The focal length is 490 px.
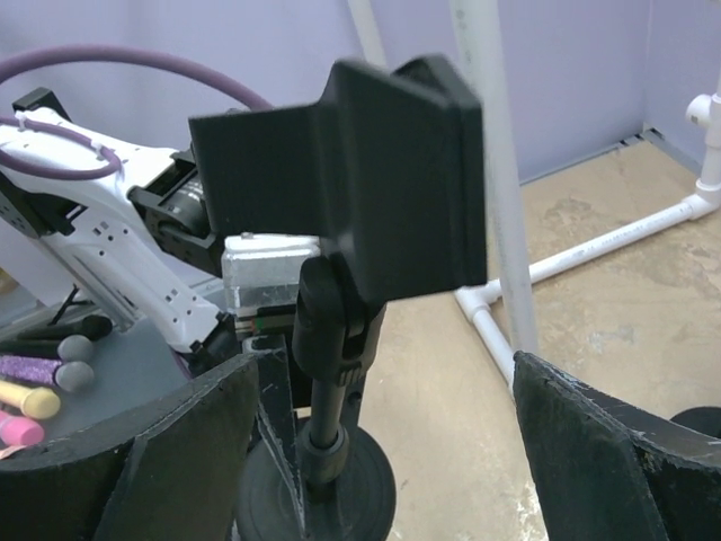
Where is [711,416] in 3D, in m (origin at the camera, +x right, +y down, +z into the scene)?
(0.355, 0.148, 0.467)

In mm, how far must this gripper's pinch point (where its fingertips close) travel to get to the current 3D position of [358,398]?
136

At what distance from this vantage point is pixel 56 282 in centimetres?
110.2

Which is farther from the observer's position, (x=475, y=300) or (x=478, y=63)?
(x=475, y=300)

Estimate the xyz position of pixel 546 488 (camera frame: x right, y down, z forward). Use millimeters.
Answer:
(44, 51, 111)

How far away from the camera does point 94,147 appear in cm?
40.5

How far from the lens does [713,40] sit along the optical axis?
64.0 centimetres

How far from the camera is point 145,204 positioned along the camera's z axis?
1.158ft

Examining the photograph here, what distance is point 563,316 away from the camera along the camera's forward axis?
63.1cm

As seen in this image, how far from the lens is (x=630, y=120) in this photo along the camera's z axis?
86.6 centimetres

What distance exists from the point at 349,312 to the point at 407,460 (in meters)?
0.495

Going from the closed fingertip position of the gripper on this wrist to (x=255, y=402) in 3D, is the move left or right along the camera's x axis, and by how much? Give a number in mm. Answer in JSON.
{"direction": "left", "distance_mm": 38}

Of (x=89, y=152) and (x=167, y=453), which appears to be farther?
(x=89, y=152)

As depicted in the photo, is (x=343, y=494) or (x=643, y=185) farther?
(x=643, y=185)

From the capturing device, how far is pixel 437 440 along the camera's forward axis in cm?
57.4

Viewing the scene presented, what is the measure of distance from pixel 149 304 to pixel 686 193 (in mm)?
763

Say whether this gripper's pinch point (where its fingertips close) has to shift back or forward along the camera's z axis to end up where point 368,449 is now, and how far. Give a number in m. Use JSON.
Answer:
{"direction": "forward", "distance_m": 0.193}

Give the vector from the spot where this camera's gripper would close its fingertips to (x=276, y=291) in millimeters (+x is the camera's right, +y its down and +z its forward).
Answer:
(-43, -19, 64)

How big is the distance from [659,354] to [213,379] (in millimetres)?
583

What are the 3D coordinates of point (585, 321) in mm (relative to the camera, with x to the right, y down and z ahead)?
(291, 66, 614)

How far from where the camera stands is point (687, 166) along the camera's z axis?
749 mm

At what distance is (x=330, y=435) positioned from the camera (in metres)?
0.206

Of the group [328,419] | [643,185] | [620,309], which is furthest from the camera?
[643,185]

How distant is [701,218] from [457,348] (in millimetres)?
397

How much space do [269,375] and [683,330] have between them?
529 millimetres

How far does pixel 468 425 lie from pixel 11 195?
52.5cm

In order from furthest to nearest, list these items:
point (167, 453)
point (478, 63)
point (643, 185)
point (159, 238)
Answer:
point (643, 185) → point (159, 238) → point (478, 63) → point (167, 453)
